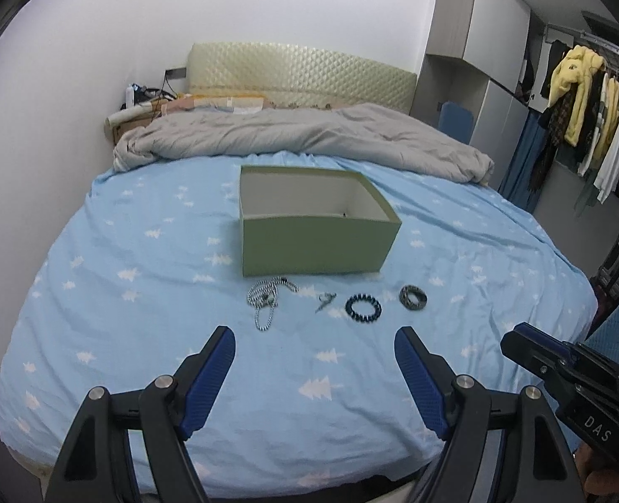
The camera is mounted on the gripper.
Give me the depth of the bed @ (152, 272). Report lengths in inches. about 14.2 in
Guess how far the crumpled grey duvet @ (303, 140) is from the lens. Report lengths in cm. about 83.8 cm
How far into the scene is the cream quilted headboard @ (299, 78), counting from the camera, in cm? about 157.6 cm
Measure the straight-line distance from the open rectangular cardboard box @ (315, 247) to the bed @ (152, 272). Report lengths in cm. about 26.6 cm
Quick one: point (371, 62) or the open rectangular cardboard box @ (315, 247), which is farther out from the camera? point (371, 62)
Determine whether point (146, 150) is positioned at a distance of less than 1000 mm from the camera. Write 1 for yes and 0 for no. 1
